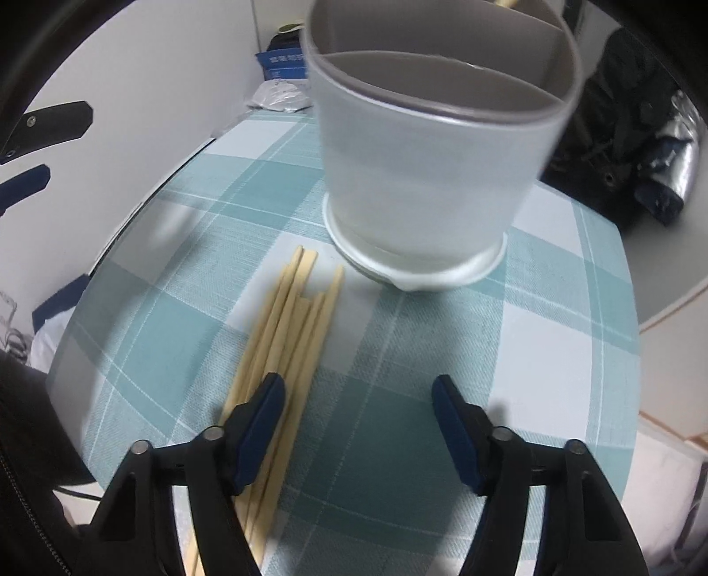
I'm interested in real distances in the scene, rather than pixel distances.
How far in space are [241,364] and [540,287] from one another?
7.25 inches

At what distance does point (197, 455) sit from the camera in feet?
0.20

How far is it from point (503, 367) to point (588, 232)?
17.2cm

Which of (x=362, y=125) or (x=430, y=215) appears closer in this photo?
(x=362, y=125)

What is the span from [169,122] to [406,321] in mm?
1074

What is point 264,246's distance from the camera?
0.531ft

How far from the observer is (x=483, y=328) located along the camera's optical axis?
139 mm

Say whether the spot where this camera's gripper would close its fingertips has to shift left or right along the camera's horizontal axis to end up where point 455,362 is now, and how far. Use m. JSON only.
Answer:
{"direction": "right", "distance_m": 0.046}

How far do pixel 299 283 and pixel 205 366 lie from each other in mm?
70

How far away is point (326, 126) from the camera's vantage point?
8.3 centimetres

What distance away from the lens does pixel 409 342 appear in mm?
135

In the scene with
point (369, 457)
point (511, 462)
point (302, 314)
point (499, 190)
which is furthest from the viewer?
point (302, 314)

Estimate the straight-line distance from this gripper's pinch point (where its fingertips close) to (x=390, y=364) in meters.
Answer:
0.02

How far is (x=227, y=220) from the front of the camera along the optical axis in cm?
17.2

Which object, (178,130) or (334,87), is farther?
(178,130)

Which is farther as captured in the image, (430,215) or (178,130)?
(178,130)

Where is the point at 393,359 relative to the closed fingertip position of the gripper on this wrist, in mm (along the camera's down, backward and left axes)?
(-11, -2, -15)

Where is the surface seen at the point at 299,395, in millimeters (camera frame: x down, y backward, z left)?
(41, -121, 29)

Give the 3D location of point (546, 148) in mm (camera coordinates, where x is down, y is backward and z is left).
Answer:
(-56, -68, -66)

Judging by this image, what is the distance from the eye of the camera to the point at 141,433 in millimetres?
105

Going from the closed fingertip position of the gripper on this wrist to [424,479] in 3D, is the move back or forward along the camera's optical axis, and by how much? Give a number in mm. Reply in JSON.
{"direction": "back", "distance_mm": 24}

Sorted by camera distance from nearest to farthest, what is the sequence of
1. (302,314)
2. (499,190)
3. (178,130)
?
(499,190), (302,314), (178,130)

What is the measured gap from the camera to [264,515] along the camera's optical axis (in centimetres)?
9.3

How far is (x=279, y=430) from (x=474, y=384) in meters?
0.10

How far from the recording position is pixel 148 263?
15.5 cm

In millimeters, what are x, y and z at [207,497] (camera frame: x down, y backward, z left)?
(48, -48, 39)

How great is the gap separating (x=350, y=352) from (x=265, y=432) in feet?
0.19
